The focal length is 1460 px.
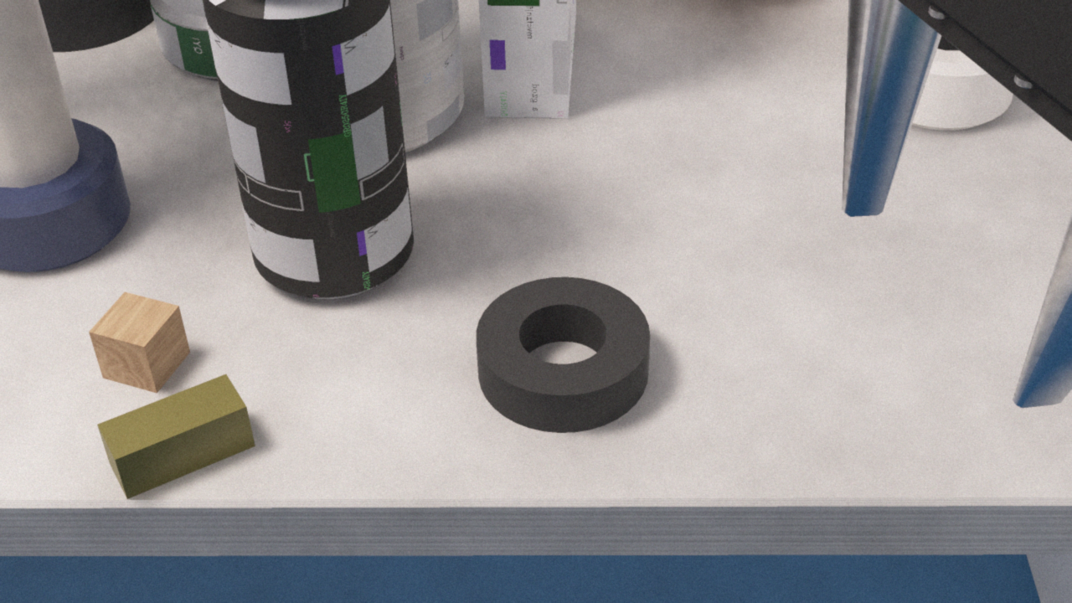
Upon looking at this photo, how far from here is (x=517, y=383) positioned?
0.512 m

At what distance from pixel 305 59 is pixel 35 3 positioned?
4.88 inches

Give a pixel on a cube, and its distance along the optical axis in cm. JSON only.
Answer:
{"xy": [140, 342], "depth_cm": 52.5}

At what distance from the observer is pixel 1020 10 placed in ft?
0.924

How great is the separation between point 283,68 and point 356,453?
5.37 inches

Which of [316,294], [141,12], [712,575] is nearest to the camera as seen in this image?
[316,294]

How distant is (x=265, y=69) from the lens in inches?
19.72

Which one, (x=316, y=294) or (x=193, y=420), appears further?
(x=316, y=294)

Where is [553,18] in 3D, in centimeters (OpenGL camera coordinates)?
(0.7, 12.3, -63.2)

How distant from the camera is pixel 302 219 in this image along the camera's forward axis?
543mm

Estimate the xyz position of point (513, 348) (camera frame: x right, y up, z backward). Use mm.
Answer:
(-8, -17, -525)

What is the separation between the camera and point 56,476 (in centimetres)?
51.0

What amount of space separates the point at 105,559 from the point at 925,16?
136.1cm

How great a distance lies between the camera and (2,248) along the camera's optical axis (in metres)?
0.581

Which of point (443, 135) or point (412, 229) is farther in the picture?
point (443, 135)

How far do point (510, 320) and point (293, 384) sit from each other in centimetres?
8.4

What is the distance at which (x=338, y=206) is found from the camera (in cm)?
54.1

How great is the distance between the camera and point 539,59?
647mm
